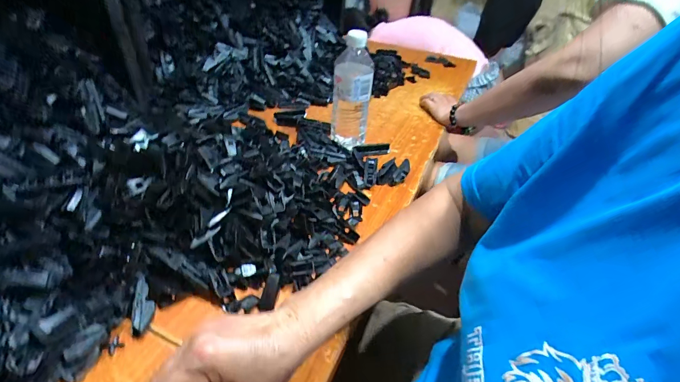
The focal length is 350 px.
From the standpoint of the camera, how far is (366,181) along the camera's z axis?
0.600 meters

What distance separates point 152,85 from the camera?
721 mm

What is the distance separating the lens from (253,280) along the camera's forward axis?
0.415 m

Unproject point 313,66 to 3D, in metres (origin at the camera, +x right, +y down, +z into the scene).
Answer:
(-0.072, -0.340, 0.954)

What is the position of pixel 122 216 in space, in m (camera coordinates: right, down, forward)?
(-0.247, 0.029, 0.397)

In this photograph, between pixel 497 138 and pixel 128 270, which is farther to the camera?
pixel 497 138

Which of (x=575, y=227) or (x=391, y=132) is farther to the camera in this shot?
(x=391, y=132)

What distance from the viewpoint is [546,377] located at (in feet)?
0.659

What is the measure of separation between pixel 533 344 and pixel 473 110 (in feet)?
2.160

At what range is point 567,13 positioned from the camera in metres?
2.152

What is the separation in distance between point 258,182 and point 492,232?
1.005 feet

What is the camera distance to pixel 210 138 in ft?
1.686

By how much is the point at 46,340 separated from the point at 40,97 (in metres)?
0.312

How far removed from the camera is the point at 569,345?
0.199 meters

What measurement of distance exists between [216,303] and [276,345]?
14.4 cm

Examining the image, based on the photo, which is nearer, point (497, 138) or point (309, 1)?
point (497, 138)

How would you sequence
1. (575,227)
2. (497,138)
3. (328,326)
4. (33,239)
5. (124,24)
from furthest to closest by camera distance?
1. (497,138)
2. (124,24)
3. (33,239)
4. (328,326)
5. (575,227)

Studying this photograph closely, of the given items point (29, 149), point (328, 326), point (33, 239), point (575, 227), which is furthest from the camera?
point (29, 149)

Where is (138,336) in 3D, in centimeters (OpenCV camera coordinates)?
(-20.9, 15.1, 36.3)

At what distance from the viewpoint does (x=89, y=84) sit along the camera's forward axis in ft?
1.565

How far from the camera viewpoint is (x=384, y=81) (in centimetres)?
100.4

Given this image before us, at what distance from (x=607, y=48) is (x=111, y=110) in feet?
2.587
